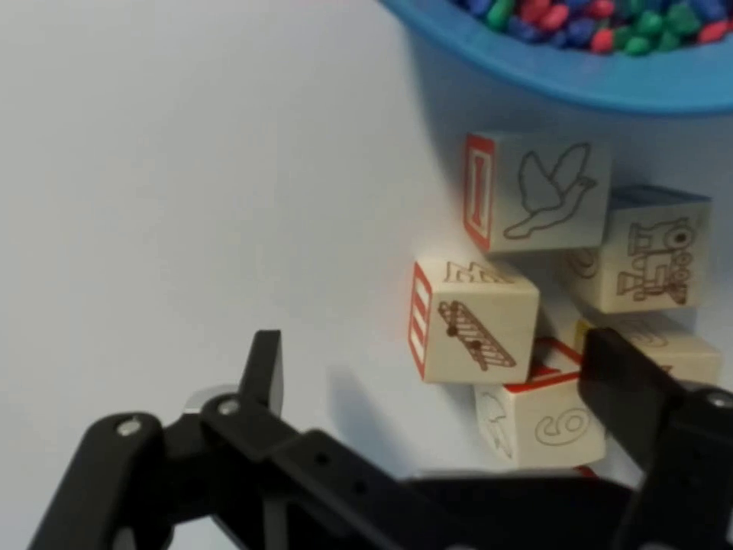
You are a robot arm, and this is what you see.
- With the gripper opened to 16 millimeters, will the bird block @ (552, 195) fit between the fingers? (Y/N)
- N
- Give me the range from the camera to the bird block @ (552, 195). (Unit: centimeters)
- Around 14.4 centimeters
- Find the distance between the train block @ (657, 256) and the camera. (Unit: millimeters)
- Around 151 millimeters
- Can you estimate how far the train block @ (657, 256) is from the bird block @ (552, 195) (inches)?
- Around 1.4 inches
